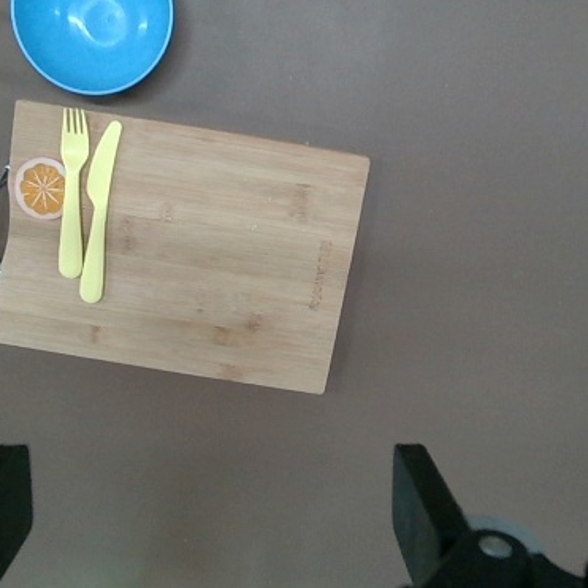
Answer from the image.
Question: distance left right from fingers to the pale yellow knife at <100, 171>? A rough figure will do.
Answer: left: 130 mm

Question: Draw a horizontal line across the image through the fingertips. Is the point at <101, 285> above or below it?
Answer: above

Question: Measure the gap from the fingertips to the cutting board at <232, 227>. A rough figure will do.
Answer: 419 mm

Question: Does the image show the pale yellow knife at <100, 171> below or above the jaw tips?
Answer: above

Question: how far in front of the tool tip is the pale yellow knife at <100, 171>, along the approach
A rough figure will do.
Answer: 410 mm

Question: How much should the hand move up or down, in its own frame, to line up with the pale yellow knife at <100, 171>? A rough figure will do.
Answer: up: 76 mm

